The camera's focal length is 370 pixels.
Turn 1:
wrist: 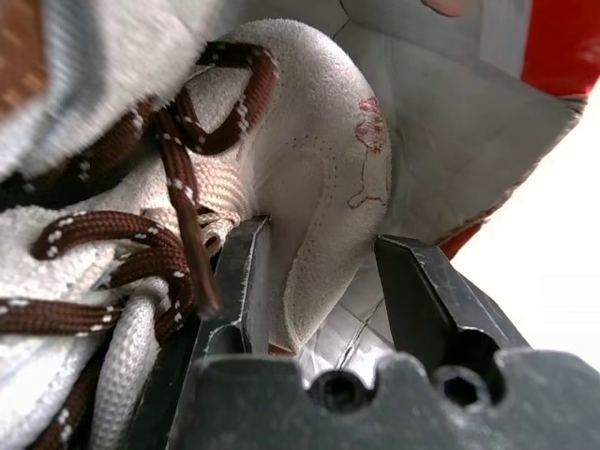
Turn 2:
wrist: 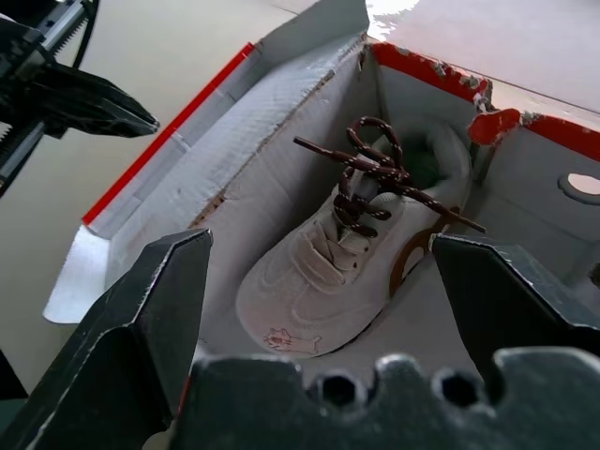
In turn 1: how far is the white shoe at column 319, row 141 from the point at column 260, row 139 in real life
A string stretched from the point at column 260, row 139 to the white shoe at column 319, row 141 would measure 0.6 inches.

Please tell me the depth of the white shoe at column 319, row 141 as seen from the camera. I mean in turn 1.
The white shoe at column 319, row 141 appears at a camera distance of 3.7 inches.

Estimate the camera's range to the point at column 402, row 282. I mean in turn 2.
The picture puts the point at column 402, row 282 at a depth of 7.6 inches.

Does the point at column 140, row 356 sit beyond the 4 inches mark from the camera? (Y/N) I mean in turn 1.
N

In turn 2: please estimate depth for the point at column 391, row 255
The distance between the lens and the point at column 391, row 255 is 7.0 inches.

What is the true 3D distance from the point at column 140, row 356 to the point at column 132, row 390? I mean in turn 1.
Measured in 3D, the distance from the point at column 140, row 356 to the point at column 132, row 390 is 0.2 inches.

